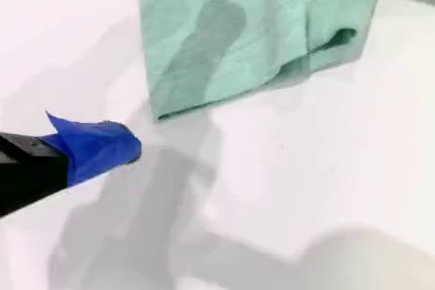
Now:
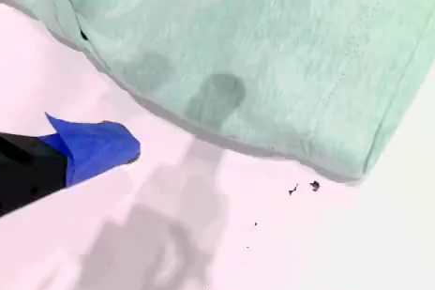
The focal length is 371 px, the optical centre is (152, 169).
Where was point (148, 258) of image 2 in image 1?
out of view
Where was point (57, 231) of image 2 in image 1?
out of view
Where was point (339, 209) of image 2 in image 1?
out of view
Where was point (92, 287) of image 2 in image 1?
out of view
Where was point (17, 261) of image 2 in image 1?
out of view
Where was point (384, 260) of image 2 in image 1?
out of view
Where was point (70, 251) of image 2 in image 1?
out of view
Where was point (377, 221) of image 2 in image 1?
out of view
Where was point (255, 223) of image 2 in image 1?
out of view
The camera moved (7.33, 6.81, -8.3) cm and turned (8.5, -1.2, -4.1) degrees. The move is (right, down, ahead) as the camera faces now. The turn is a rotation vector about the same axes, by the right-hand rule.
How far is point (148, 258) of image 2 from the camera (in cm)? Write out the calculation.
Match in image 1: out of view, so can't triangulate
Estimated depth ≈ 12.5 cm
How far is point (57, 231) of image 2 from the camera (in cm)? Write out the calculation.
Match in image 1: out of view, so can't triangulate
Estimated depth ≈ 15.4 cm
